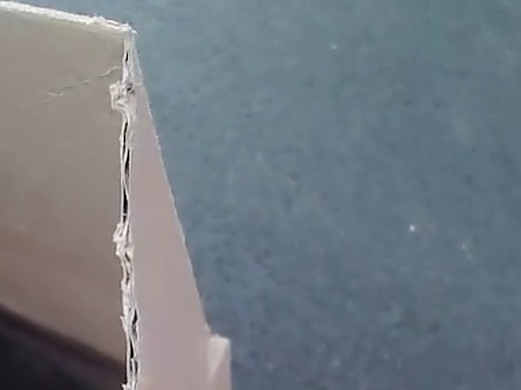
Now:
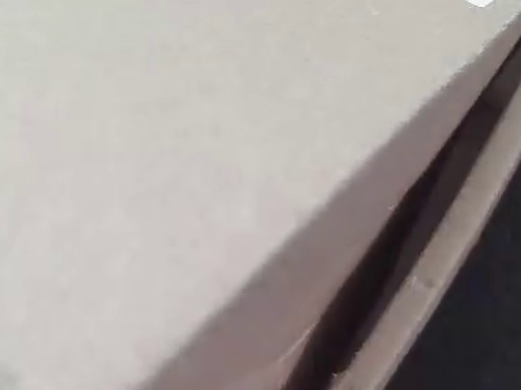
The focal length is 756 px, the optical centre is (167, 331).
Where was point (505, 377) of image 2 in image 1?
out of view
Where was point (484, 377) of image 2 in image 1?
out of view
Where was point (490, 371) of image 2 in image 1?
out of view
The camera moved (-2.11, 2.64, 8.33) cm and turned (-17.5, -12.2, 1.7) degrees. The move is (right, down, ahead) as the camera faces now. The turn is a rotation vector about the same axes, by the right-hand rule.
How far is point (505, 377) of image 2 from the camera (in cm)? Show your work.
Match in image 1: out of view, so can't triangulate
Depth: about 18.7 cm
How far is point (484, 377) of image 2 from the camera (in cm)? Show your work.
Match in image 1: out of view, so can't triangulate
Depth: about 18.9 cm
